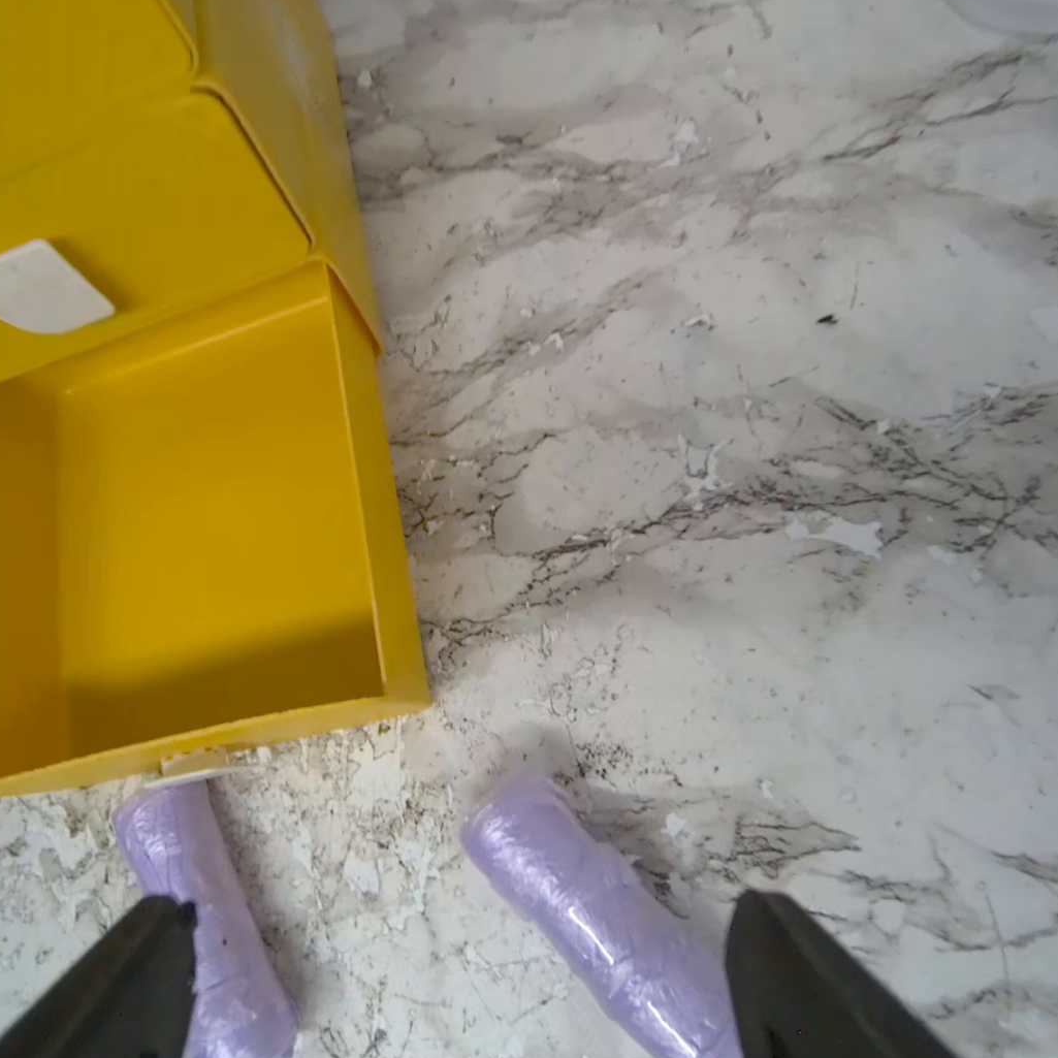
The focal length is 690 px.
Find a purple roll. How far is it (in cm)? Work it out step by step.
Position in the image: (654, 978)
Edge pixels: (573, 969), (653, 897)
Size in pixels = √((653 − 573)² + (969 − 897)²) = 108 px
Actual size ≈ 3.3 cm
Distance = focal length × actual size ÷ size in pixels = 690 × 3.3 ÷ 108 = 21.1 cm
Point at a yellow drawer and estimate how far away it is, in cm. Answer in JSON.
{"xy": [165, 217], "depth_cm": 23.3}
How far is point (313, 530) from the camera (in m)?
0.32
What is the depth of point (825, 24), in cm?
32.0
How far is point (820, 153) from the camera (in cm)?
30.4
